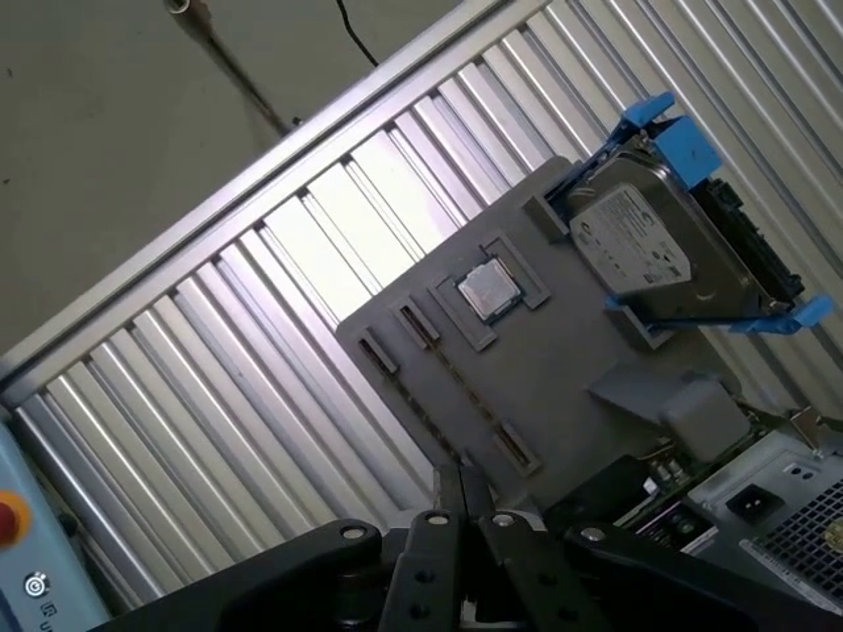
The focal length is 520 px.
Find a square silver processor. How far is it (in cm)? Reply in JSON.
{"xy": [490, 290], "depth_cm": 35.5}
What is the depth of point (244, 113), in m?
1.17
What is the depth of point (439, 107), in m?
0.37
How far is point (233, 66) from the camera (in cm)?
117.5
